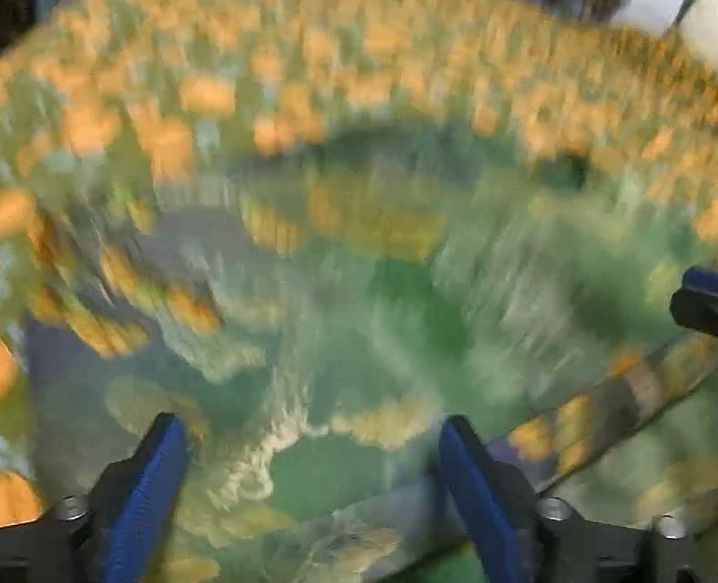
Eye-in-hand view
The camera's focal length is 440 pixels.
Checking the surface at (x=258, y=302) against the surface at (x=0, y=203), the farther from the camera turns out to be the surface at (x=0, y=203).
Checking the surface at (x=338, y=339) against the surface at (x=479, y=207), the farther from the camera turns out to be the surface at (x=479, y=207).
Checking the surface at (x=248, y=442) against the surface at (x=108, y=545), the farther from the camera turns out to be the surface at (x=248, y=442).
